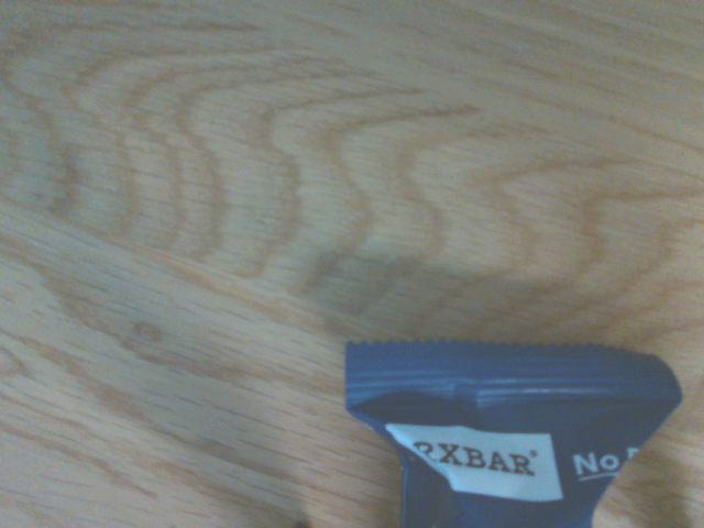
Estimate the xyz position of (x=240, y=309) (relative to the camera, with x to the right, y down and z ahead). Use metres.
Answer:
(-0.025, 0.011, 0.146)

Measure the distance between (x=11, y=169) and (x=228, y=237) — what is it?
0.05m

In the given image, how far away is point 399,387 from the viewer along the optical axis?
0.423 feet

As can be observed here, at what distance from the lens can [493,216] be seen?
0.15 meters

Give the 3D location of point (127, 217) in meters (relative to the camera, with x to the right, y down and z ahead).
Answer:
(-0.049, -0.009, 0.145)

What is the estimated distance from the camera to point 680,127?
0.481 ft

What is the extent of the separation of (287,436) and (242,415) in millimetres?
11

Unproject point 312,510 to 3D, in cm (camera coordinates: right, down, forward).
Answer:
(-0.9, 5.5, 14.7)

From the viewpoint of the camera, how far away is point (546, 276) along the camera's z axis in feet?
0.48

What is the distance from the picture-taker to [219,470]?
0.15 metres

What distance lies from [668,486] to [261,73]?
0.416 feet

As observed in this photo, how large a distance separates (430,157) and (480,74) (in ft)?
0.07

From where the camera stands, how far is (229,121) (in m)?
0.14

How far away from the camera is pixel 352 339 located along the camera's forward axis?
5.76 inches

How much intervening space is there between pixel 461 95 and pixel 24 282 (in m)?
0.10

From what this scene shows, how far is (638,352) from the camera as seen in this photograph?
0.451ft

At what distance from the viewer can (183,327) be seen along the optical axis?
0.15 meters

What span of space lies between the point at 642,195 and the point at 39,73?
133 millimetres
